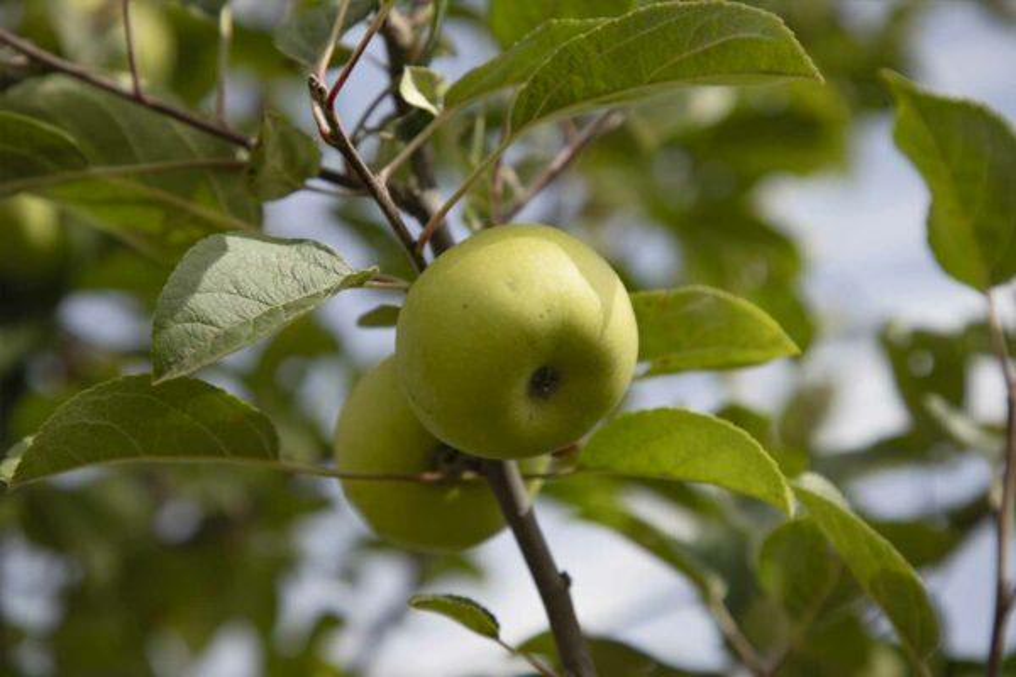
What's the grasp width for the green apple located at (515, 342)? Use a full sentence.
In reality, the green apple located at (515, 342) is 6.8 centimetres wide.
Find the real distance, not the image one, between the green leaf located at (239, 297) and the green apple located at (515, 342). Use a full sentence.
The actual distance between the green leaf located at (239, 297) and the green apple located at (515, 342) is close to 8.2 centimetres.
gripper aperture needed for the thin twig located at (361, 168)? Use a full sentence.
The thin twig located at (361, 168) measures 0.4 centimetres across.
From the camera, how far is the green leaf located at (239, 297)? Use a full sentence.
From the viewpoint of this photo, the green leaf located at (239, 297) is 58.0 centimetres away.
